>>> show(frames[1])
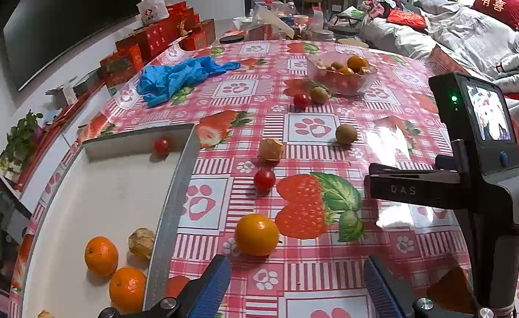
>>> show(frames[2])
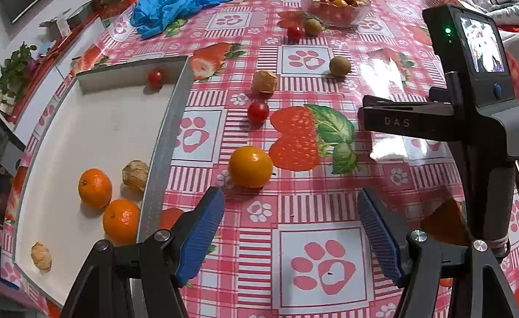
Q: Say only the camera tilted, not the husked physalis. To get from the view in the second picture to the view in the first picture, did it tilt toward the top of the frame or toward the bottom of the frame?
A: Toward the top of the frame
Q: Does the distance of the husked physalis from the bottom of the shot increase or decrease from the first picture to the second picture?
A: Increase
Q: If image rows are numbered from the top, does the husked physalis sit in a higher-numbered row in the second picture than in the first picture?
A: No
